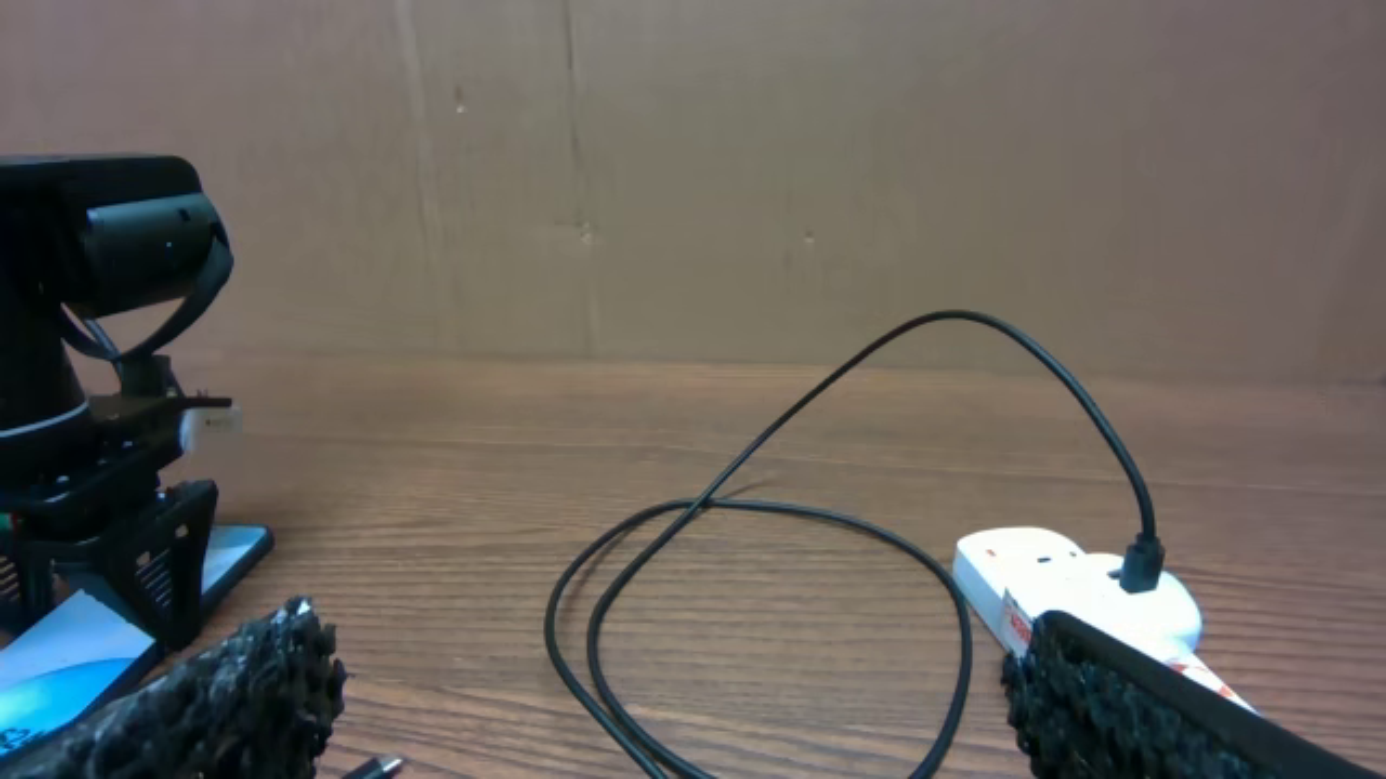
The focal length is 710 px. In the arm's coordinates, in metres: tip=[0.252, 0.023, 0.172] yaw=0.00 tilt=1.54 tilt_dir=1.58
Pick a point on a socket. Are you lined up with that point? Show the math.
Socket: pixel (1060, 583)
Going straight down, the gripper lands: below the image
Error right in the image: about 0.158 m
Error up in the image: about 0.168 m
Image right, in the arm's axes = (cos(yaw), sin(yaw)) = (cos(0.00), sin(0.00)) = (1.000, 0.000)
Image up, in the arm's axes = (-sin(yaw), cos(yaw)) = (0.000, 1.000)
Move = error right * image right + error up * image up = 0.158 * (1.000, 0.000) + 0.168 * (0.000, 1.000) = (0.158, 0.168) m
New position = tip + move = (0.252, 0.023) + (0.158, 0.168) = (0.410, 0.191) m
Length of the move = sqrt(0.158^2 + 0.168^2) = 0.231 m
Lined up (within 0.02 m)? 0.231 >= 0.02, so no
